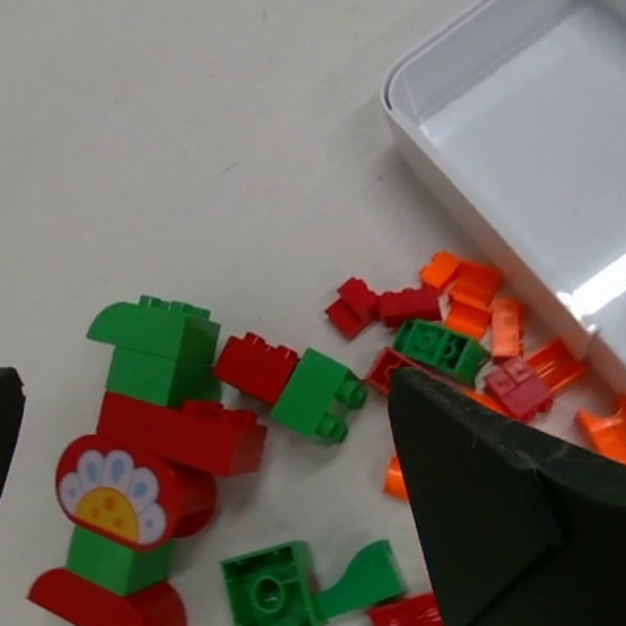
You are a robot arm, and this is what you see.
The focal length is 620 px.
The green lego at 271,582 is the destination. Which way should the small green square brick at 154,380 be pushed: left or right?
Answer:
right
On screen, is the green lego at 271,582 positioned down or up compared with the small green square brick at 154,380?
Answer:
down
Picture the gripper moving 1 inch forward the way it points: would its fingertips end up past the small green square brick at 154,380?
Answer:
No
